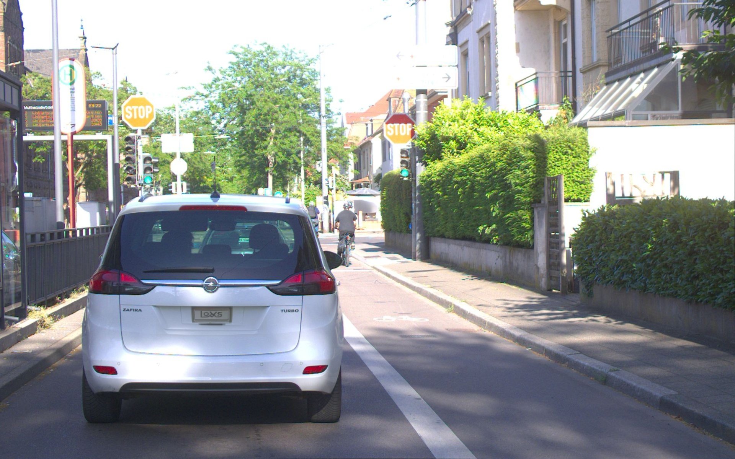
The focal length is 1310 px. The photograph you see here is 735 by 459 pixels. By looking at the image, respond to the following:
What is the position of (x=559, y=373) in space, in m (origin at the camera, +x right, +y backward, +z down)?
(1.85, -12.52, 1.41)

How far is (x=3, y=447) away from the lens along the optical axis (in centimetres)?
828

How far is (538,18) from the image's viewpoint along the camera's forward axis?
4233cm

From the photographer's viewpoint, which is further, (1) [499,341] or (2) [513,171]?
(2) [513,171]

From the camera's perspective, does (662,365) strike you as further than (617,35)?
No

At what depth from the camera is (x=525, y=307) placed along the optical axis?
1887 cm

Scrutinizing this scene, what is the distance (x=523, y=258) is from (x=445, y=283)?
1.71 meters

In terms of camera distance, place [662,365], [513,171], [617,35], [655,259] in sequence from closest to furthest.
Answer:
[662,365] → [655,259] → [513,171] → [617,35]

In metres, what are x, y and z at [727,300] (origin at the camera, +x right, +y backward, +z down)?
(3.62, -13.10, 0.75)

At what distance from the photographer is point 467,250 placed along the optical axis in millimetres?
30652

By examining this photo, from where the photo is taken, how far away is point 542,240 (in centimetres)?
2159

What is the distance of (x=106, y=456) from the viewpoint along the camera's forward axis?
8.09m

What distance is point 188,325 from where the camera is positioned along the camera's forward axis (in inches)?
329

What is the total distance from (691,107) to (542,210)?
5167 millimetres

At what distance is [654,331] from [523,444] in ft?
21.0

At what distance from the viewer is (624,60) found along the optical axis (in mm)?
34853

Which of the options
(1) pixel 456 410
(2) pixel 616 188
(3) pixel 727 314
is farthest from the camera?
(2) pixel 616 188

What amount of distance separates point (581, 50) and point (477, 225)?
13466 mm

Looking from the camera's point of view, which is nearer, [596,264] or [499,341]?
[499,341]

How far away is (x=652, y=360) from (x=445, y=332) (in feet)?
15.5

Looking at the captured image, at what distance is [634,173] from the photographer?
61.1ft

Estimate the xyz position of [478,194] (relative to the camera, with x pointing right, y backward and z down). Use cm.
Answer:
(238, -2763, -62)

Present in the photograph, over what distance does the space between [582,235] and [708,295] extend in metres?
7.58
